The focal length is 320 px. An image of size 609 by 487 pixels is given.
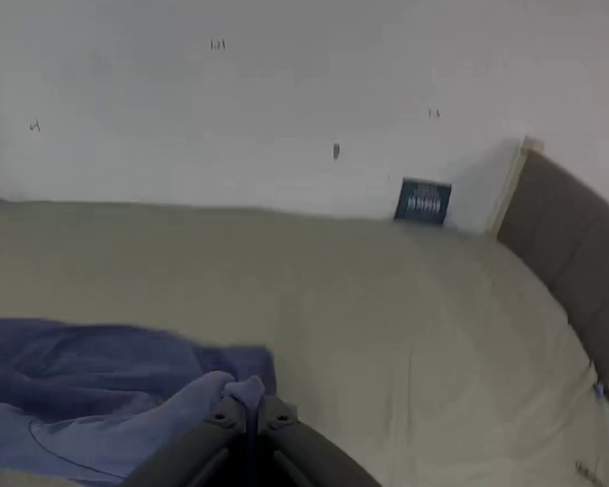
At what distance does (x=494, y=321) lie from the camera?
0.601 m

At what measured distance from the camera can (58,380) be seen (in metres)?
0.356

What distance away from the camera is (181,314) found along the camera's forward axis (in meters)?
0.542

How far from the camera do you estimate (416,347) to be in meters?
0.539

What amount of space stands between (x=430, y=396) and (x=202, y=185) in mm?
810

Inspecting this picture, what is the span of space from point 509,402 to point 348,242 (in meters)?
0.535

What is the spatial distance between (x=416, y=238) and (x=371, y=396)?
1.851ft

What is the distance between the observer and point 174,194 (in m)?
0.928

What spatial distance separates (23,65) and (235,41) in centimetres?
70.0

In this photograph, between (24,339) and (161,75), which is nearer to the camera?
(24,339)

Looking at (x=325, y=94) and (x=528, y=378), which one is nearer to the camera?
(x=528, y=378)

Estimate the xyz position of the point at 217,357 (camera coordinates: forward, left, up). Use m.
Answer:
(0.468, 0.133, -0.180)

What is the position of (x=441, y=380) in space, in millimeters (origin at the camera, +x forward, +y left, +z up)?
(477, -235, -224)

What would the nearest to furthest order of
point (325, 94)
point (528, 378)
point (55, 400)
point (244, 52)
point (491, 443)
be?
point (55, 400) → point (491, 443) → point (528, 378) → point (244, 52) → point (325, 94)

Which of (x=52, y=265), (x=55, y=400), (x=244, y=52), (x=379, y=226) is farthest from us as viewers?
(x=379, y=226)

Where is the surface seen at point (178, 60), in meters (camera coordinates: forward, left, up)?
(0.720, 0.318, 0.496)

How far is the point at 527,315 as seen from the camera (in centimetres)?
61.1

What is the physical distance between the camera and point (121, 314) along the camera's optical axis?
0.514 m

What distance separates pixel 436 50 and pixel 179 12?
68.6 centimetres

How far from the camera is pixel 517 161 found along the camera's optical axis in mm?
875

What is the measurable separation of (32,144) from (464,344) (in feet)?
4.427

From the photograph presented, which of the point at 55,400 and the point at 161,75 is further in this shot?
the point at 161,75

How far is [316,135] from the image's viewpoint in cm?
86.7
